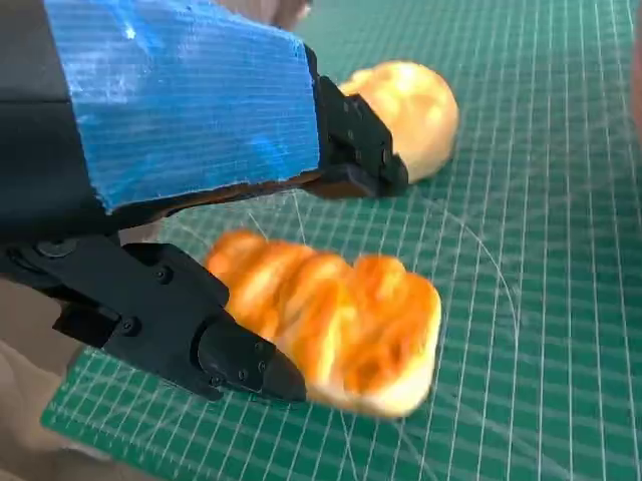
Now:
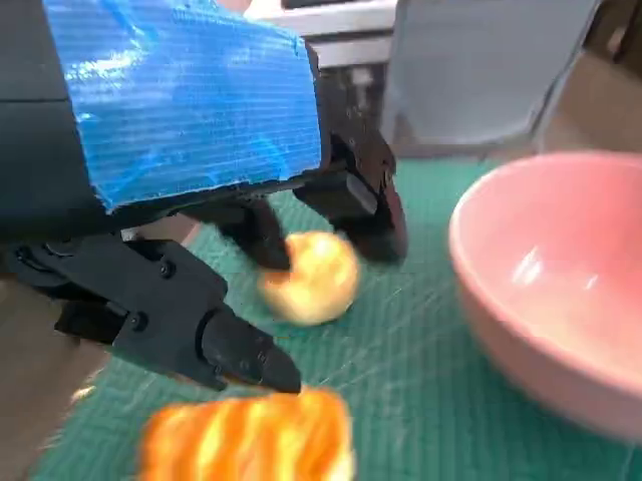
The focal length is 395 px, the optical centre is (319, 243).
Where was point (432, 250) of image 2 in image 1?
[568, 84]
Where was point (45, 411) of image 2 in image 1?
hidden
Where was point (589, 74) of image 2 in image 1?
out of view
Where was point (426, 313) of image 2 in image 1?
[558, 167]
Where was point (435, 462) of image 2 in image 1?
[568, 358]
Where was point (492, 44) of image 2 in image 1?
out of view
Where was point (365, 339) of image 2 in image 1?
[467, 201]
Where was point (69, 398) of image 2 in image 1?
hidden
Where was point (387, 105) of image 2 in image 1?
out of view
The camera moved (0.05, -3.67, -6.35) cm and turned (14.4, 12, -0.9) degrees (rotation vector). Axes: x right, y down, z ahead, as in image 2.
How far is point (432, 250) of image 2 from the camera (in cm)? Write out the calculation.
Same point in image 1: (568, 84)
Lens distortion: small
Without the rotation = (568, 84) rotated by (-14.4, -12, 0.9) degrees = (455, 203)
Disparity in y = 203 - 250 = -47 px
Pixels from centre = 203 - 243 = -40 px
Depth = (focal length * move down - pixels from centre * move ahead) / disparity = (395 * (-3.67) - (-40) * (-6.35)) / (-47) = (-1449.65 - 254) / (-47) = -1703.65 / (-47) = 36.2 cm
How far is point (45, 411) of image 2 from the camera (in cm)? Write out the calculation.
Same point in image 1: hidden, so can't triangulate
Depth: about 26.2 cm
